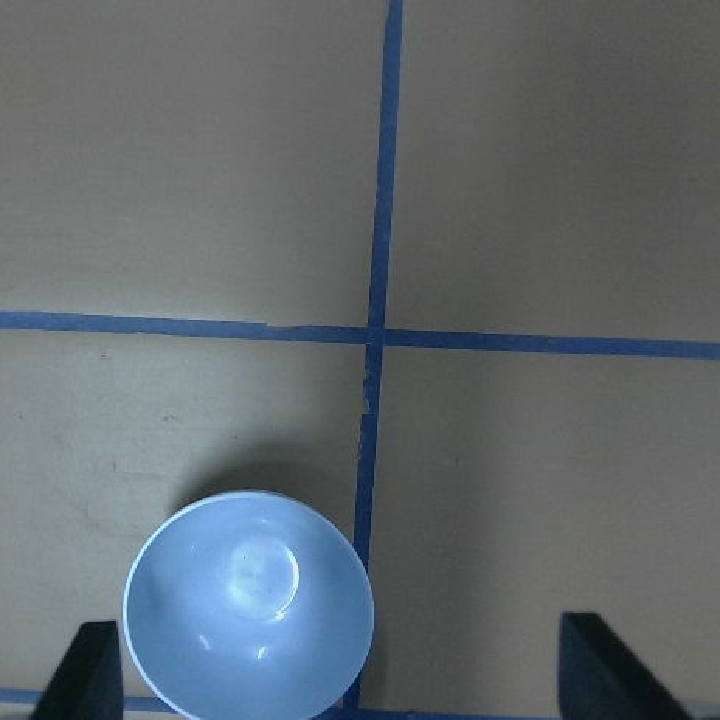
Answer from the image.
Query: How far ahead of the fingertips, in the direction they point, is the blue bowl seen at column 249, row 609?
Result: Roughly 27.1 cm ahead of the tips.
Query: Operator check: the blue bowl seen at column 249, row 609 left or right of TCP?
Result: Looks like left.
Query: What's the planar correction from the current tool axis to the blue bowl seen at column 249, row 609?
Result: Move the gripper 3.3 cm to the left and 11.8 cm down.
